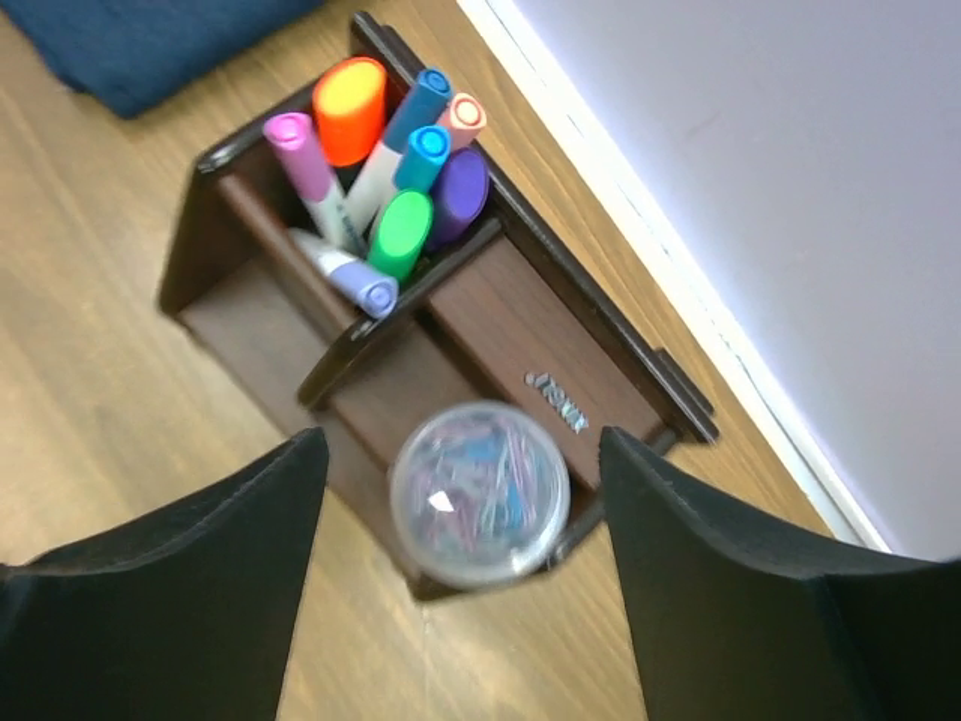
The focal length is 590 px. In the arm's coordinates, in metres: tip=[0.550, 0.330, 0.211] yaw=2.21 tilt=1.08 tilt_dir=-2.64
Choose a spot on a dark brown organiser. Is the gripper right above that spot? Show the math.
Dark brown organiser: pixel (505, 311)
Spot straight below the gripper: (426, 452)
Offset right in the image ≈ 0.028 m
Offset up in the image ≈ 0.051 m
Image right, in the arm's axes = (cos(yaw), sin(yaw)) = (cos(2.21), sin(2.21)) = (-0.597, 0.803)
Image up, in the arm's axes = (-sin(yaw), cos(yaw)) = (-0.803, -0.597)
Move = offset right × image right + offset up × image up = 0.028 × (-0.597, 0.803) + 0.051 × (-0.803, -0.597) = (-0.058, -0.008) m
Target = tip + move = (0.550, 0.330) + (-0.058, -0.008) = (0.492, 0.322) m
Distance to move = √((-0.058)² + (-0.008)²) = 0.059 m
Lined up (within 0.02 m)? 0.059 ≥ 0.02, so no
